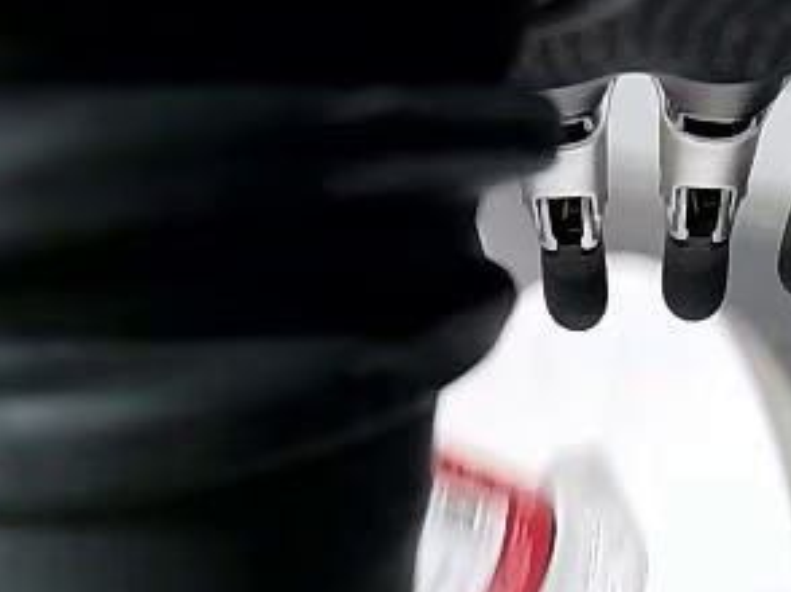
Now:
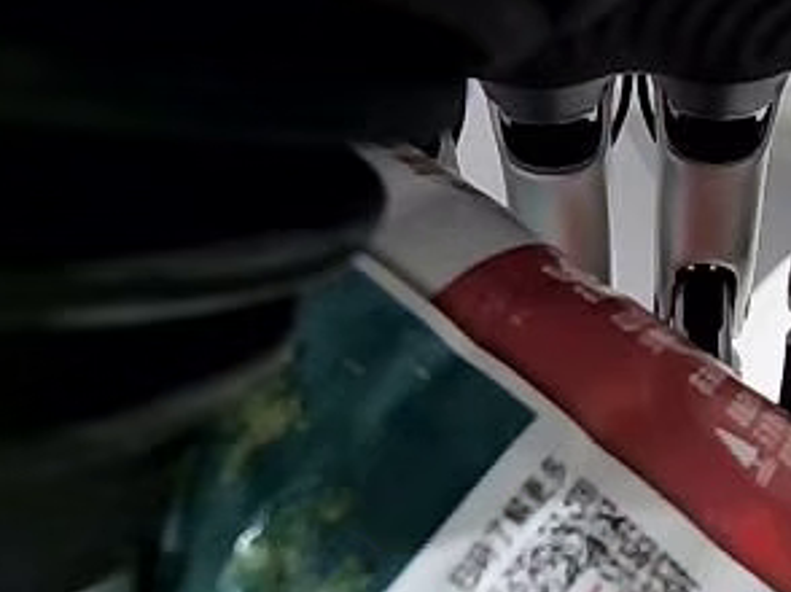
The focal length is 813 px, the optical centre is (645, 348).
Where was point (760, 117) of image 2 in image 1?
on the gripper
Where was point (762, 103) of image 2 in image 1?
on the gripper
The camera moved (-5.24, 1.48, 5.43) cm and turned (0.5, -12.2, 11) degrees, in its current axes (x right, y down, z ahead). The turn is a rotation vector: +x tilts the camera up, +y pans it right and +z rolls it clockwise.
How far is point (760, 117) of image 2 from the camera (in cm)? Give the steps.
Match in image 1: it moves with the camera, so can't triangulate
Depth: about 12.7 cm
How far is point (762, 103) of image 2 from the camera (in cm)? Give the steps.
Match in image 1: it moves with the camera, so can't triangulate
Depth: about 12.2 cm
